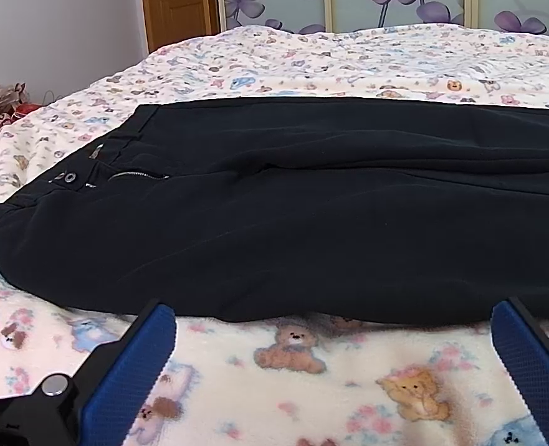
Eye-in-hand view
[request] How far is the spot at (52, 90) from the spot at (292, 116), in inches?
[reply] roughly 46.2 inches
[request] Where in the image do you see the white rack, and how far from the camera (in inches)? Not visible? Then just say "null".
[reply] null
